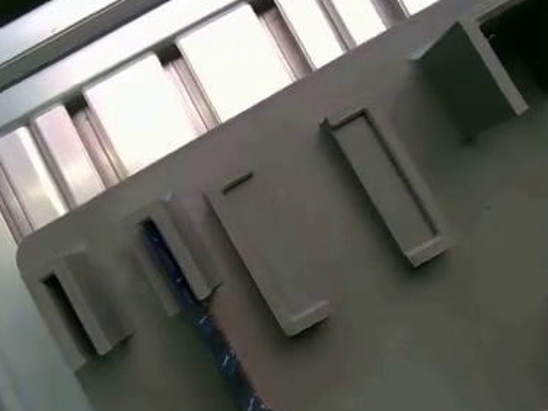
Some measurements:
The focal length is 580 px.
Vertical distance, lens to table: 21.0 centimetres
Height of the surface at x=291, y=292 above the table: 1.6 centimetres
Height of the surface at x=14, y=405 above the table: 0.0 centimetres
